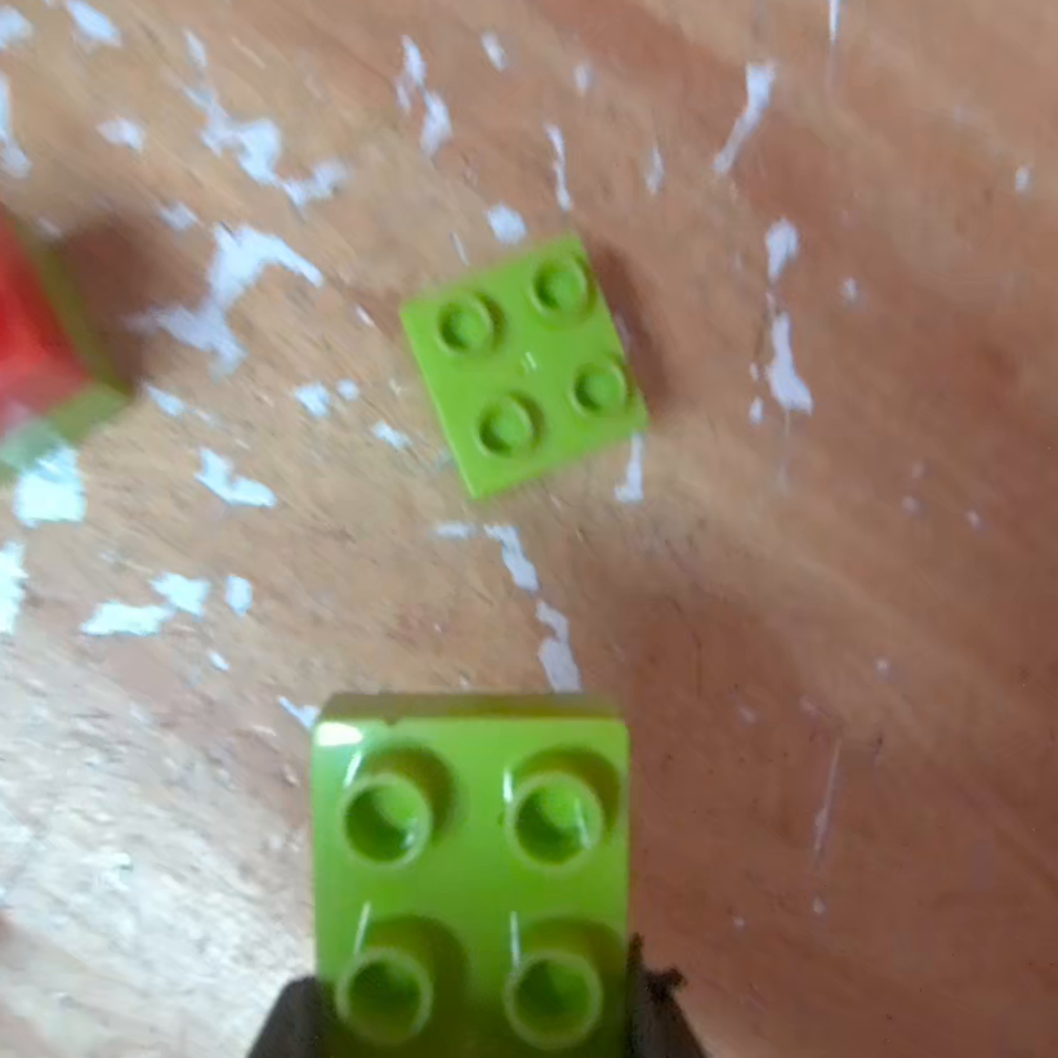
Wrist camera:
The camera's distance to the square lime-green studded brick located at (513, 338) comes out to 5.4 inches.
The width of the square lime-green studded brick located at (513, 338) is 1.2 inches.
